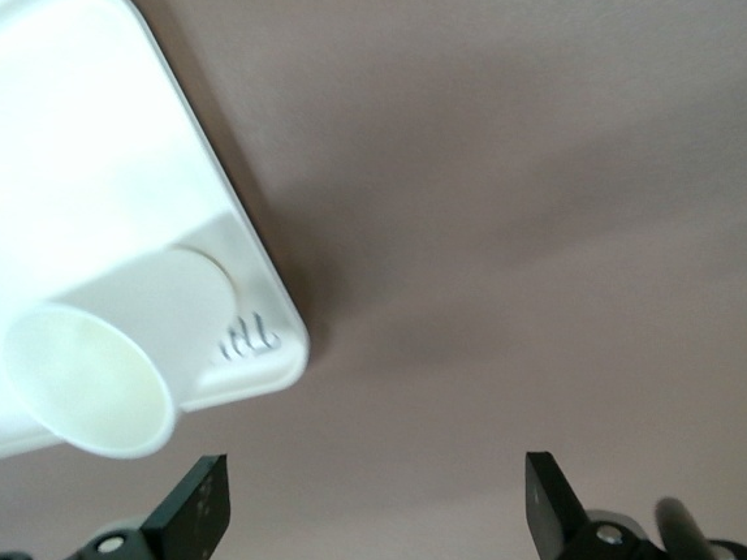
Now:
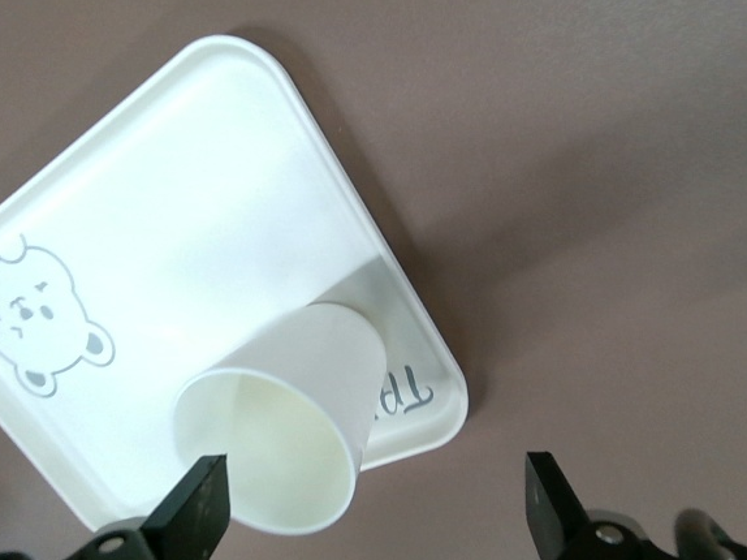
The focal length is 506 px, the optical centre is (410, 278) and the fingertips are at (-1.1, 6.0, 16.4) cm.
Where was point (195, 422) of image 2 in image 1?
[27, 351]
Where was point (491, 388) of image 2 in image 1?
[331, 341]
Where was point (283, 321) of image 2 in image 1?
[133, 264]
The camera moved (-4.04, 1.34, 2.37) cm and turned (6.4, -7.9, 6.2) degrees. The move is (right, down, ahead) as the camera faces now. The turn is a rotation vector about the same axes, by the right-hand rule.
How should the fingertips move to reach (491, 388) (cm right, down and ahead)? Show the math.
In image 1: (331, 341)
Lens distortion: small
Without the rotation = (331, 341) rotated by (-6.4, 7.9, -6.2) degrees = (411, 403)
Shift in x = 411 - 491 = -80 px
Pixels from centre = 411 - 410 = 1 px
Depth = (focal length * move right - pixels from centre * move ahead) / shift = (506 * (-4.04) - 1 * 2.37) / (-80) = (-2044.24 - 2.37) / (-80) = -2046.61 / (-80) = 25.6 cm
Right of the camera = (x - centre x) * depth / focal length = (491 - 410) * 25.6 / 506 = 4.1 cm
Down from the camera = (y - centre y) * depth / focal length = (388 - 278) * 25.6 / 506 = 5.6 cm
From the fingertips = (right, down, depth) - fingertips = (4.1, 5.6, 25.6) - (-1.1, 6.0, 16.4) = (5.2, -0.4, 9.2) cm
Between the fingers? no
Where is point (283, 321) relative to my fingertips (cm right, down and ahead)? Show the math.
In image 1: (133, 264)
Lens distortion: small
Without the rotation = (133, 264) rotated by (-6.4, 7.9, -6.2) degrees = (219, 344)
Shift in x = 219 - 283 = -64 px
Pixels from centre = 219 - 410 = -191 px
Depth = (focal length * move right - pixels from centre * move ahead) / shift = (506 * (-4.04) - (-191) * 2.37) / (-64) = (-2044.24 - (-452.67)) / (-64) = -1591.57 / (-64) = 24.9 cm
Right of the camera = (x - centre x) * depth / focal length = (283 - 410) * 24.9 / 506 = -6.2 cm
Down from the camera = (y - centre y) * depth / focal length = (321 - 278) * 24.9 / 506 = 2.1 cm
From the fingertips = (right, down, depth) - fingertips = (-6.2, 2.1, 24.9) - (-1.1, 6.0, 16.4) = (-5.1, -3.9, 8.5) cm
Between the fingers? no
